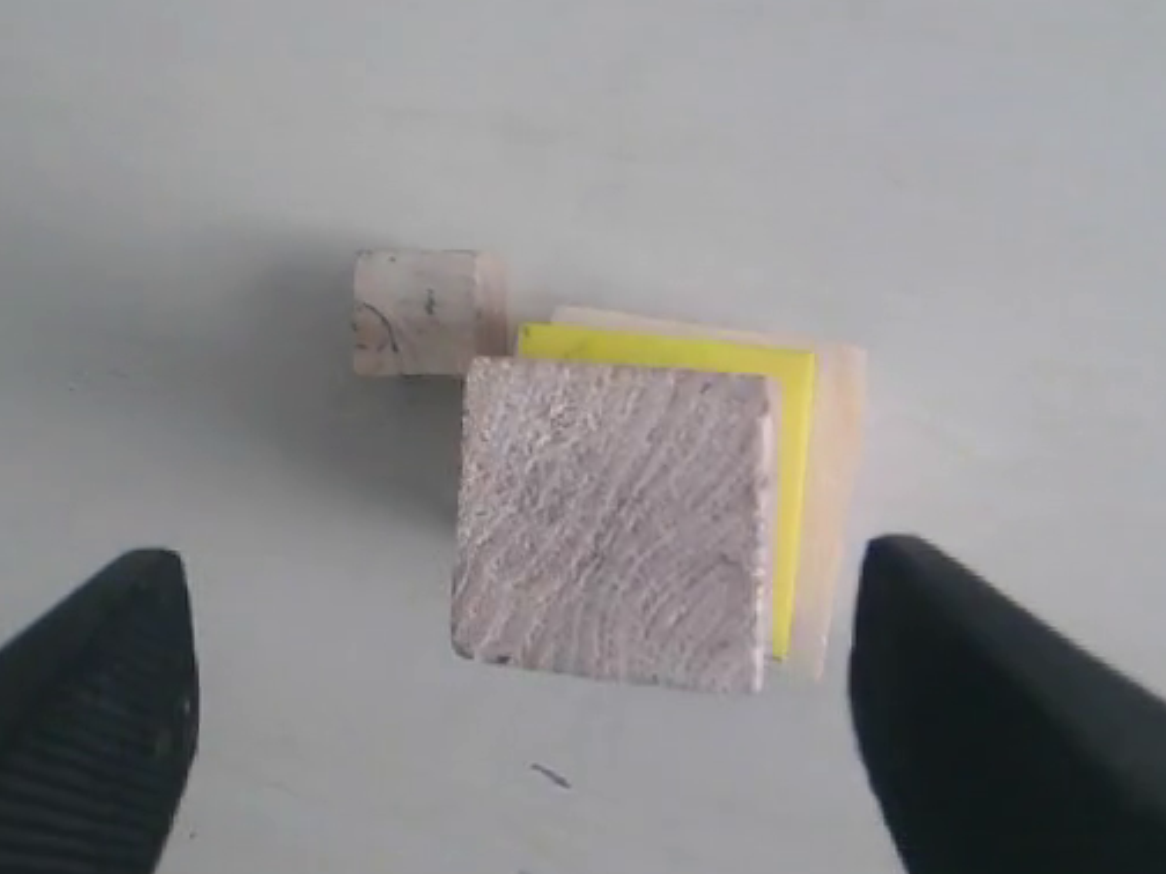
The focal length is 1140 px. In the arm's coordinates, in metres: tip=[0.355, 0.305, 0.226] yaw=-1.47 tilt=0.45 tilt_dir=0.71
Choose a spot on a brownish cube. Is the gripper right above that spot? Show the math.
Brownish cube: at (621, 521)
Going straight down, the gripper lands at: (612, 528)
Error right in the image ≈ 0.001 m
Error up in the image ≈ 0.002 m
Image right, in the arm's axes = (cos(yaw), sin(yaw)) = (cos(-1.47), sin(-1.47)) = (0.101, -0.995)
Image up, in the arm's axes = (-sin(yaw), cos(yaw)) = (0.995, 0.101)
Move = error right · image right + error up · image up = 0.001 · (0.101, -0.995) + 0.002 · (0.995, 0.101) = (0.002, -0.001) m
New position = tip + move = (0.355, 0.305) + (0.002, -0.001) = (0.357, 0.304) m
Distance to move = √(0.002² + (-0.001)²) = 0.002 m
Lined up (within 0.02 m)? 0.002 < 0.02, so yes
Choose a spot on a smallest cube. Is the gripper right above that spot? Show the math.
Smallest cube: at (426, 308)
Going straight down, the gripper lands at: (612, 528)
Error right in the image ≈ -0.083 m
Error up in the image ≈ 0.035 m
Image right, in the arm's axes = (cos(yaw), sin(yaw)) = (cos(-1.47), sin(-1.47)) = (0.101, -0.995)
Image up, in the arm's axes = (-sin(yaw), cos(yaw)) = (0.995, 0.101)
Move = error right · image right + error up · image up = -0.083 · (0.101, -0.995) + 0.035 · (0.995, 0.101) = (0.026, 0.086) m
New position = tip + move = (0.355, 0.305) + (0.026, 0.086) = (0.381, 0.391) m
Distance to move = √(0.026² + 0.086²) = 0.090 m
Lined up (within 0.02 m)? 0.090 ≥ 0.02, so no
